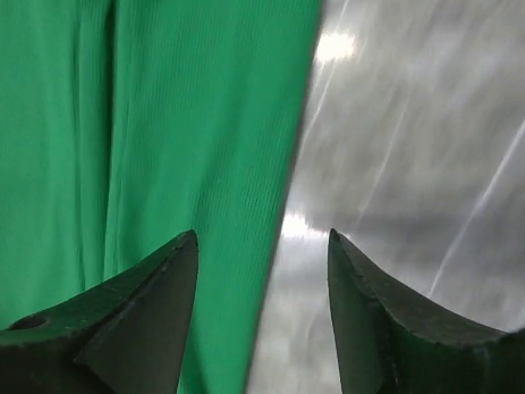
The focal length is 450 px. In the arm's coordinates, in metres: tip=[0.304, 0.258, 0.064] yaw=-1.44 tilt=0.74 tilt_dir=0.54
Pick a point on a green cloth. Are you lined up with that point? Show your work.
Green cloth: pixel (143, 47)
Where the gripper would land, going straight down: (306, 208)
Error right in the image ≈ -0.073 m
Error up in the image ≈ 0.071 m
Image right, in the arm's axes = (cos(yaw), sin(yaw)) = (cos(-1.44), sin(-1.44)) = (0.130, -0.991)
Image up, in the arm's axes = (-sin(yaw), cos(yaw)) = (0.991, 0.130)
Move = error right × image right + error up × image up = -0.073 × (0.130, -0.991) + 0.071 × (0.991, 0.130) = (0.061, 0.082) m
Target = tip + move = (0.304, 0.258) + (0.061, 0.082) = (0.365, 0.340) m
Length of the move = √(0.061² + 0.082²) = 0.102 m
Lined up (within 0.02 m)? 0.102 ≥ 0.02, so no
